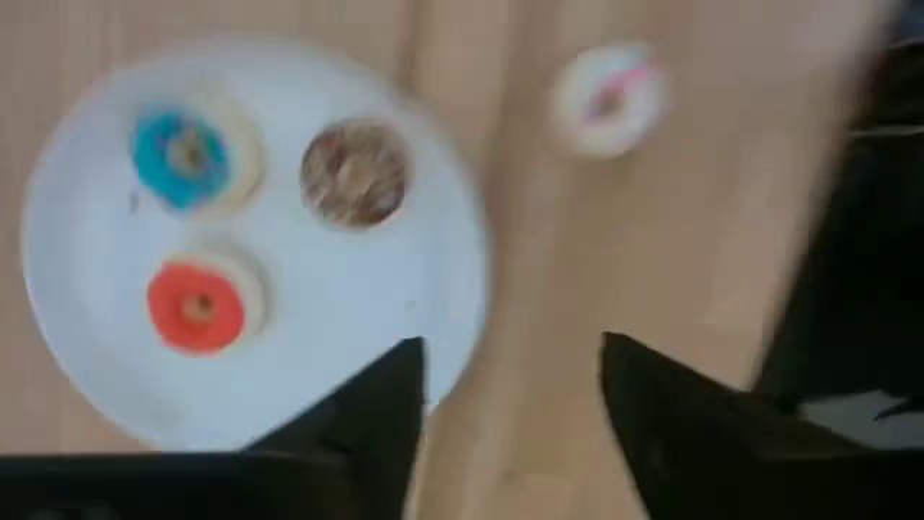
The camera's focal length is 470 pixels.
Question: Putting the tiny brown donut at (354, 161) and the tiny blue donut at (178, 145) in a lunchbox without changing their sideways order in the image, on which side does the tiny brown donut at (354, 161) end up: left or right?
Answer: right

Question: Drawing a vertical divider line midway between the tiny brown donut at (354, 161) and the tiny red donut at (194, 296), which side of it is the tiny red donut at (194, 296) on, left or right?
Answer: left

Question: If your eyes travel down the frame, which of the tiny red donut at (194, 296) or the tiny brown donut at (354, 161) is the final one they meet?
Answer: the tiny red donut

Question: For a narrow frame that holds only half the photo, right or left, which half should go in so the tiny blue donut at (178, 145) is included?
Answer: left

